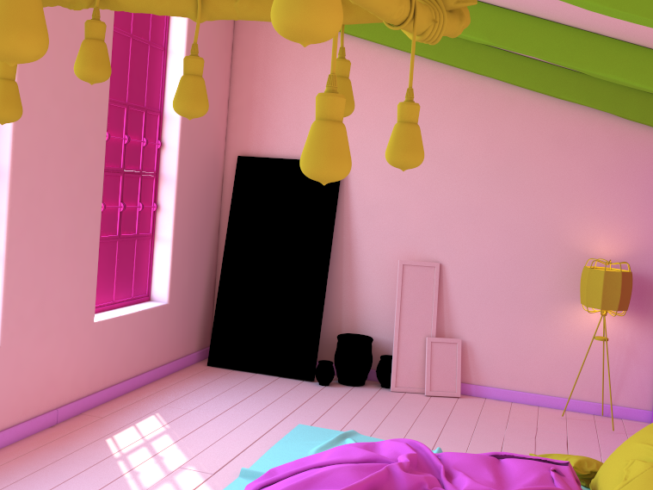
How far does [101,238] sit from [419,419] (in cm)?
314

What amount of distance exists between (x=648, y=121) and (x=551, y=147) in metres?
0.87

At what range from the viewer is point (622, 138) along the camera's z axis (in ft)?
23.2

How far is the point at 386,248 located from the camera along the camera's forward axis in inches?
306

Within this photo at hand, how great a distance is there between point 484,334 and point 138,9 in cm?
596

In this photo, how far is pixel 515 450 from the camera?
237 inches

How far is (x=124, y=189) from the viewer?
675 centimetres

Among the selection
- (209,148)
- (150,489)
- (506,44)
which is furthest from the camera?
(209,148)

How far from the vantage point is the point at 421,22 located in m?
2.01

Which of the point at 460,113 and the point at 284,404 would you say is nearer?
the point at 284,404

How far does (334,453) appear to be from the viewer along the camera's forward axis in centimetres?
456

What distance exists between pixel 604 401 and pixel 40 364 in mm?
5022

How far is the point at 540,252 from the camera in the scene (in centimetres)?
733

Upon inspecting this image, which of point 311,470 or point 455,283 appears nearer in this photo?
point 311,470

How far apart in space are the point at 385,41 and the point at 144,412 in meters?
4.16

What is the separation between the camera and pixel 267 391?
7140mm

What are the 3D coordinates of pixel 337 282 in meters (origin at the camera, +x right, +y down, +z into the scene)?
(0.12, 0.38, 7.93)

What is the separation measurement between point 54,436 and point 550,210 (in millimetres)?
4769

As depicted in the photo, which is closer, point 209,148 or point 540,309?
point 540,309

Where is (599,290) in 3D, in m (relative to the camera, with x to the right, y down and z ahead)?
(2.39, 0.40, 6.71)

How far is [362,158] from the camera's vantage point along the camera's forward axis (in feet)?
25.5

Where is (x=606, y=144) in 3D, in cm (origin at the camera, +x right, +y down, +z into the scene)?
(262, -94, 711)

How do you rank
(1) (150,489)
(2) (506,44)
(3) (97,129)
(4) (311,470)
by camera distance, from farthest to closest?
1. (3) (97,129)
2. (2) (506,44)
3. (1) (150,489)
4. (4) (311,470)
